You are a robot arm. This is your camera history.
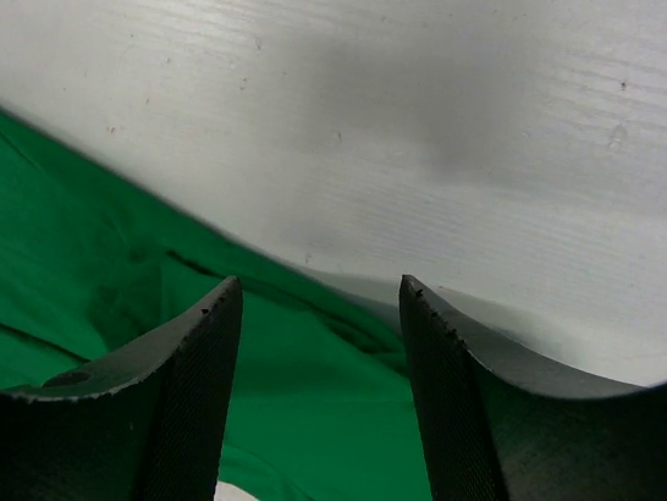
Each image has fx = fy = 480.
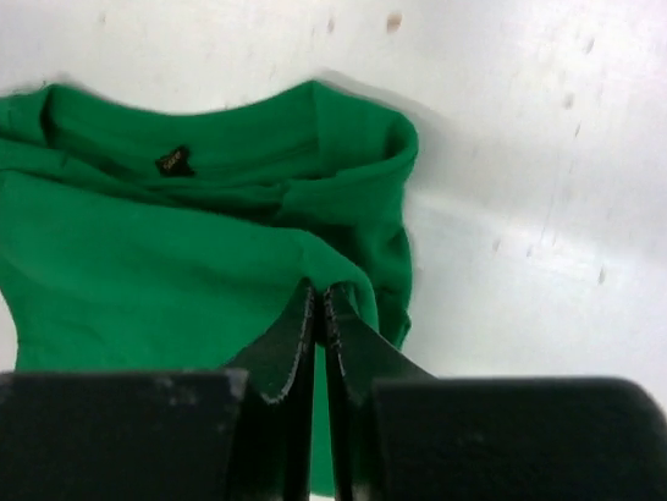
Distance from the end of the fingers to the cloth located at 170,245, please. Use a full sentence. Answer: Distance from the claw tips to the cloth located at 170,245 is estimated at 2.7 in.
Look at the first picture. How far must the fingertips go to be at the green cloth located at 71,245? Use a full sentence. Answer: The straight-line distance between the gripper tips and the green cloth located at 71,245 is 7.2 in.
